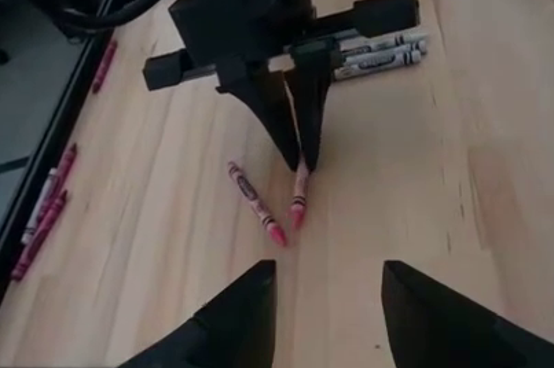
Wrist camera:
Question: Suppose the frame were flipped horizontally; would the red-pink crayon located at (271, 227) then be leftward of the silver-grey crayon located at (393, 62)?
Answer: no

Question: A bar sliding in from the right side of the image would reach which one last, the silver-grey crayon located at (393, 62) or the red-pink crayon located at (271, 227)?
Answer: the red-pink crayon

